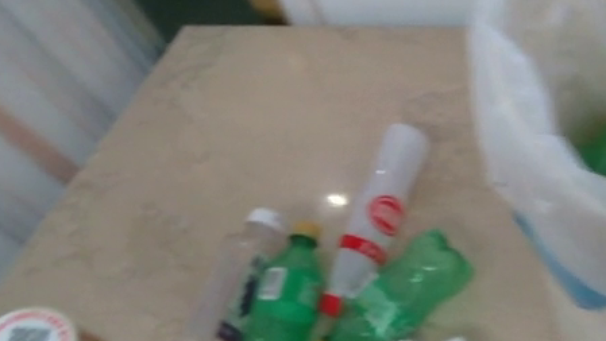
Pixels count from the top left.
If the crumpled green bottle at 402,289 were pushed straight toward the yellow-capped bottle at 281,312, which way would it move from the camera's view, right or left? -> left
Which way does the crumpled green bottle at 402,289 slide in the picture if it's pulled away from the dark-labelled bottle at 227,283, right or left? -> right
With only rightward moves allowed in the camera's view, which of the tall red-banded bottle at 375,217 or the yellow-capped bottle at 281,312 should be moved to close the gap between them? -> the yellow-capped bottle
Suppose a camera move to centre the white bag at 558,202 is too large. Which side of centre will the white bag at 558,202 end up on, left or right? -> left
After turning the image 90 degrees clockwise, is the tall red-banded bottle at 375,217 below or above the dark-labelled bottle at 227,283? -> below
